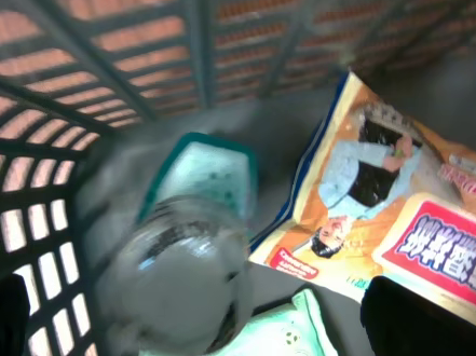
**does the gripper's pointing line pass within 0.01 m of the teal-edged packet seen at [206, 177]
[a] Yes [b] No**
b

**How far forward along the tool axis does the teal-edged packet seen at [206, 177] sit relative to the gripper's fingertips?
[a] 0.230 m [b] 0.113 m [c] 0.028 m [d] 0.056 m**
c

